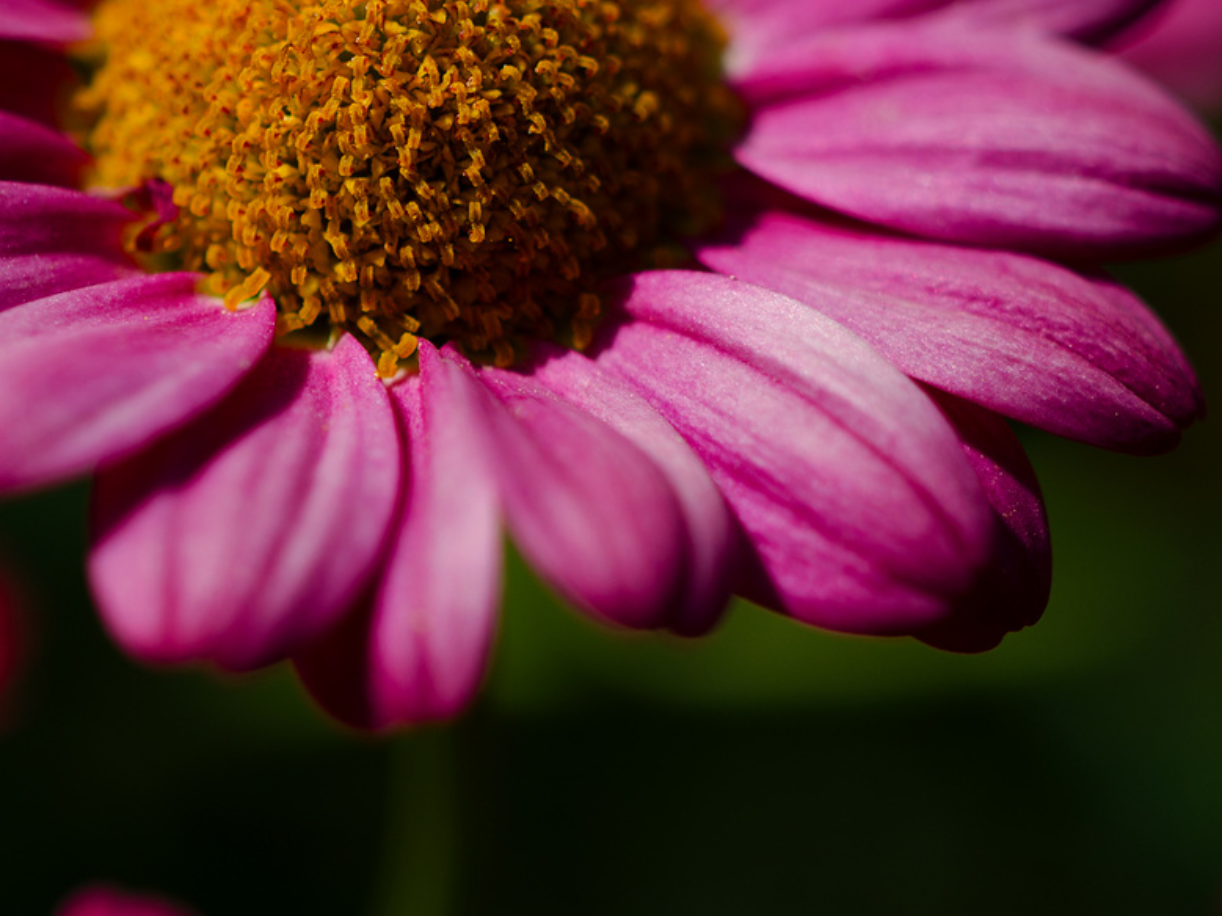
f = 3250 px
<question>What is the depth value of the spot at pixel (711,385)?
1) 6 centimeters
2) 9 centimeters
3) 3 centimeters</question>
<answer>2</answer>
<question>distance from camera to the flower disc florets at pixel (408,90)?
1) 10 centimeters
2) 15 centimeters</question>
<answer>1</answer>
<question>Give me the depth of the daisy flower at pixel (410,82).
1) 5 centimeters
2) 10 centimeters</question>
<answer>2</answer>
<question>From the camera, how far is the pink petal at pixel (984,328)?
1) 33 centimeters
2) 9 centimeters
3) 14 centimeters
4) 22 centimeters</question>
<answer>2</answer>
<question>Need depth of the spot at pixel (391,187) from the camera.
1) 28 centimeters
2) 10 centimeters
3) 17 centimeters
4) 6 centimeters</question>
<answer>2</answer>
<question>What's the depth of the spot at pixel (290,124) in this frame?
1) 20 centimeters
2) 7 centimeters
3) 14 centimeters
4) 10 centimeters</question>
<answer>4</answer>
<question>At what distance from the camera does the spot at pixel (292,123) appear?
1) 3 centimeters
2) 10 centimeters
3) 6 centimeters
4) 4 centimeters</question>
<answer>2</answer>
